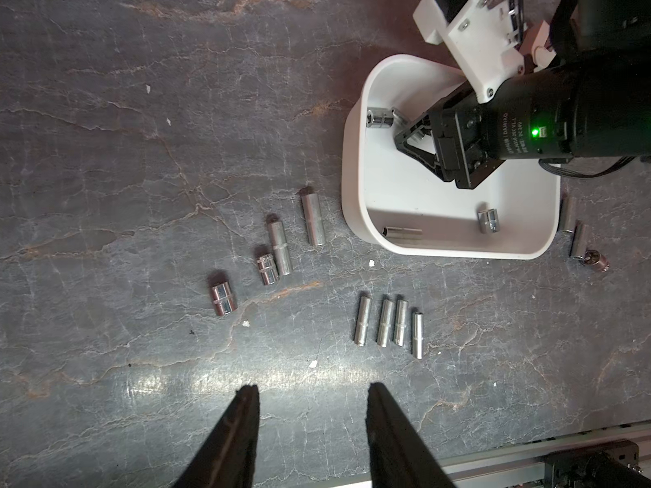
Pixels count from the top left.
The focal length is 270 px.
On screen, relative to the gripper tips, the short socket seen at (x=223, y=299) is higher.
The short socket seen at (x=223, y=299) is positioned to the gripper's left.
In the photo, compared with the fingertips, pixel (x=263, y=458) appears lower.
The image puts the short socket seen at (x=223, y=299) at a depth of 23.4 cm.
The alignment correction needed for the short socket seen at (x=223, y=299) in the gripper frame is 7.5 cm left and 5.8 cm down.
